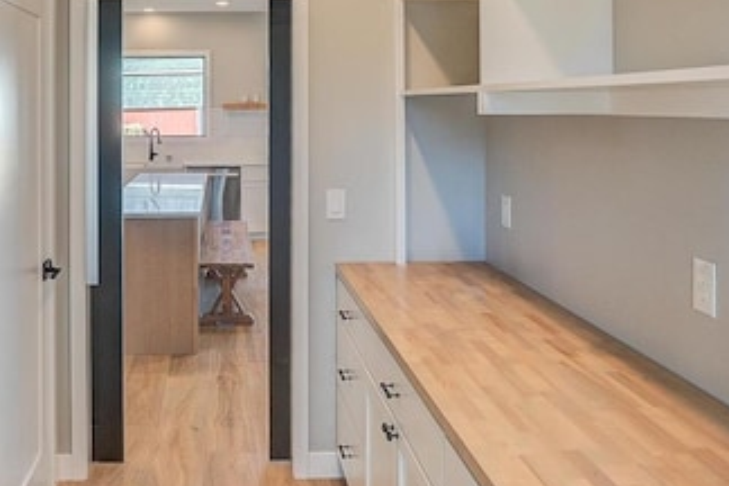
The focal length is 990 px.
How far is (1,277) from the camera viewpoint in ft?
9.72

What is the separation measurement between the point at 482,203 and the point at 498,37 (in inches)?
55.7

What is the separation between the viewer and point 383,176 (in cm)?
406

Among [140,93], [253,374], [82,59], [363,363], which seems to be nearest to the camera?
[363,363]

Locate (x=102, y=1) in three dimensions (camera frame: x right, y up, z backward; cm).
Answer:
(-105, 97, -395)

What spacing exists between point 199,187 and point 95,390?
400 cm

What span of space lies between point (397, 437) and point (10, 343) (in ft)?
4.49

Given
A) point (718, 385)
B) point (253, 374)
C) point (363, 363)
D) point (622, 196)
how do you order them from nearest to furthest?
point (718, 385) < point (622, 196) < point (363, 363) < point (253, 374)

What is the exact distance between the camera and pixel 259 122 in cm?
1098

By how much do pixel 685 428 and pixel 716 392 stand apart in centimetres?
25

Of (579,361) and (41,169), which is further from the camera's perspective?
(41,169)

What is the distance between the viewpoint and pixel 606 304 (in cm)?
274

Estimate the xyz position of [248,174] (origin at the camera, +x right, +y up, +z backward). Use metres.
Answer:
(-1.32, 0.77, -11.21)

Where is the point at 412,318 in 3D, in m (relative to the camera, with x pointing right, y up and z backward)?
(0.14, -0.22, -2.90)

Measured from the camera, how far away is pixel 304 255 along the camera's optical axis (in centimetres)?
401

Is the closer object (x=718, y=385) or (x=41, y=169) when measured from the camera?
(x=718, y=385)

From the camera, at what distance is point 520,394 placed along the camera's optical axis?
6.82 feet

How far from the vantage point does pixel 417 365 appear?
2.31 meters

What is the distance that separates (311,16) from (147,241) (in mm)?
2625

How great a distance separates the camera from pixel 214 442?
451 centimetres

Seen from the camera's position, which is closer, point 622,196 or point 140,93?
point 622,196

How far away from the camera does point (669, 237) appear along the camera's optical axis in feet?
7.76

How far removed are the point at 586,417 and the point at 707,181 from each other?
60cm
